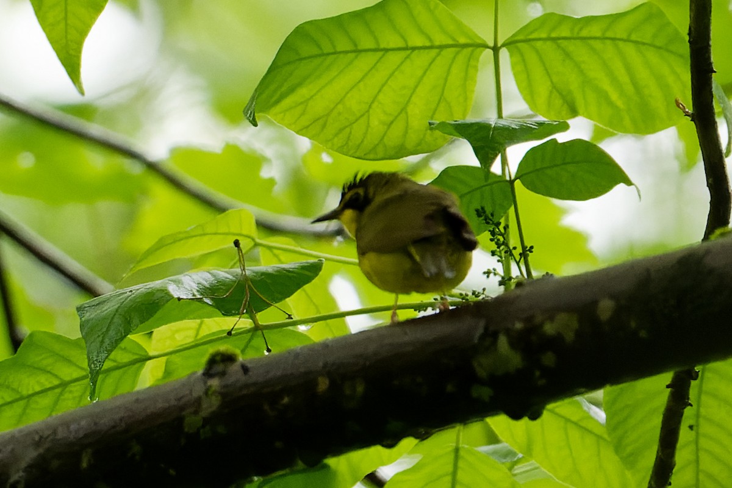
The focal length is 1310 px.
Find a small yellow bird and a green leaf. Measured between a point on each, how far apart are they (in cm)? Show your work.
Small yellow bird: at (405, 234), depth ≈ 58.7 cm
Green leaf: at (188, 287), depth ≈ 52.1 cm
Offset in the image plane ≈ 9.1 cm
Depth offset = 58.7 - 52.1 = 6.6 cm
Total distance = √(offset in the image plane² + depth offset²) = √(9.1² + 6.6²) = 11.2 cm
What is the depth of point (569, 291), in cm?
47.2
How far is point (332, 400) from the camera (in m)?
0.487
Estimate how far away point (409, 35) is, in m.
0.628
